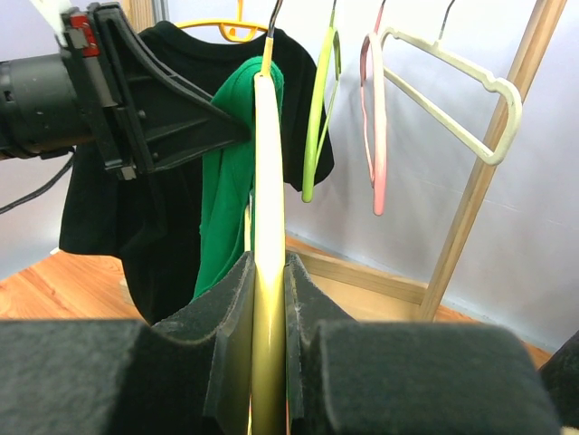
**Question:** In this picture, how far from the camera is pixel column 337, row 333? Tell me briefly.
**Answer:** Roughly 33 millimeters from the viewpoint.

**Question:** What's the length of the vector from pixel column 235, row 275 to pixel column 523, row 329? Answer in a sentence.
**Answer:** I'd say 773 millimeters.

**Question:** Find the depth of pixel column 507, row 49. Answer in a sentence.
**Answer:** Pixel column 507, row 49 sits about 522 millimeters away.

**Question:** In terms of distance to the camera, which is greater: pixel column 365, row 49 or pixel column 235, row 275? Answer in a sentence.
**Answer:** That's pixel column 365, row 49.

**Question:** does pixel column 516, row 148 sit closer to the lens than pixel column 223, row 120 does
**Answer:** no

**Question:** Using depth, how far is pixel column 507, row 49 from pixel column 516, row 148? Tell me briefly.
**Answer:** 152 millimeters

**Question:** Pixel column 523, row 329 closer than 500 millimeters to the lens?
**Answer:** no

